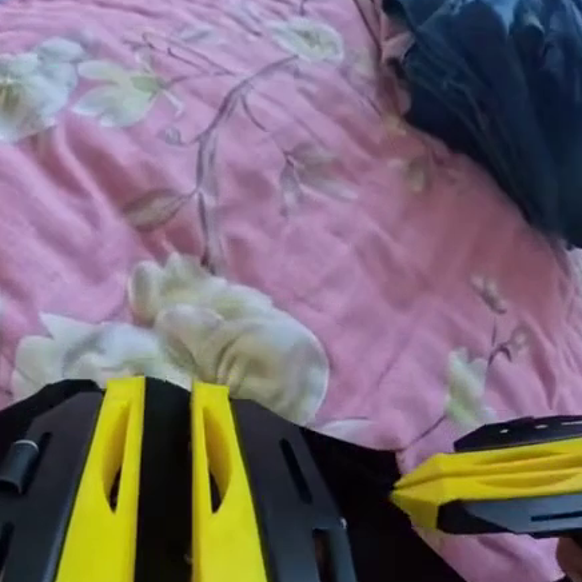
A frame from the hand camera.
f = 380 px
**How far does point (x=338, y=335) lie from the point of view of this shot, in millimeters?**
Depth: 308 mm.

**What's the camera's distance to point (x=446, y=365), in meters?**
About 0.341 m.

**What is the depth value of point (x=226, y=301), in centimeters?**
Roughly 28.2 cm from the viewpoint.

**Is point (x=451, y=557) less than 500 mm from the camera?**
Yes.

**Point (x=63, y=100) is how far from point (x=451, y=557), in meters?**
About 0.537 m.

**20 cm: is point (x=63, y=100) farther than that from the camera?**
Yes.

